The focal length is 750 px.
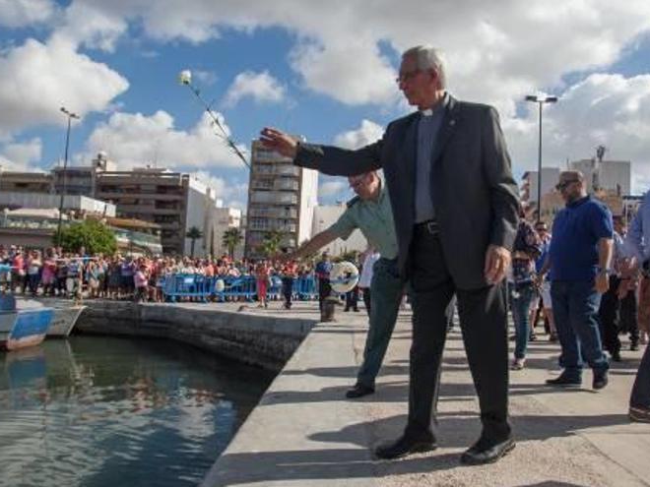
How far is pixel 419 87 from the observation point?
138 inches

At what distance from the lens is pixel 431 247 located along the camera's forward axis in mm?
3481

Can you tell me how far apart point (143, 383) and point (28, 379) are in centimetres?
247

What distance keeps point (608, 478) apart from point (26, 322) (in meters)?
19.3

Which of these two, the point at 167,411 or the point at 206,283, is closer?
the point at 167,411

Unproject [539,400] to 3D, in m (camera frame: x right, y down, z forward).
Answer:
(1.53, 1.12, 5.28)

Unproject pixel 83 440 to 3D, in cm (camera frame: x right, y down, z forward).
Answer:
(-286, 233, 891)

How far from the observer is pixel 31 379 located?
1524 centimetres

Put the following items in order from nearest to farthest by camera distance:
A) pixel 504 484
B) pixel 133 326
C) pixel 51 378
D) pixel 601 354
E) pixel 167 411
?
1. pixel 504 484
2. pixel 601 354
3. pixel 167 411
4. pixel 51 378
5. pixel 133 326

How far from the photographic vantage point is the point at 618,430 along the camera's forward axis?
424cm

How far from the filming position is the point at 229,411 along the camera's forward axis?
11626mm

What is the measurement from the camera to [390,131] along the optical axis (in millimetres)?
3738

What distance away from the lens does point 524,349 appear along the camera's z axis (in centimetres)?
733

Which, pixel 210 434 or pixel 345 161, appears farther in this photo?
pixel 210 434

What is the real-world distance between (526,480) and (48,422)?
8.65 meters

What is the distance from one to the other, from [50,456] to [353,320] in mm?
8025

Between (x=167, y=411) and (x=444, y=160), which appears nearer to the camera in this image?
(x=444, y=160)

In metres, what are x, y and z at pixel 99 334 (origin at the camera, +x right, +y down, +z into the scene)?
(-7.76, 3.13, 25.99)

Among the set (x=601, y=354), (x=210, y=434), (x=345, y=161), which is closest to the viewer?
(x=345, y=161)

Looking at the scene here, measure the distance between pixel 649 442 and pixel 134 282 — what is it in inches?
1023

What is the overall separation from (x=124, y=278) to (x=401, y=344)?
20847 millimetres

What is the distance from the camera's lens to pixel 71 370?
16781mm

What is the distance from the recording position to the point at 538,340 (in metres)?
11.1
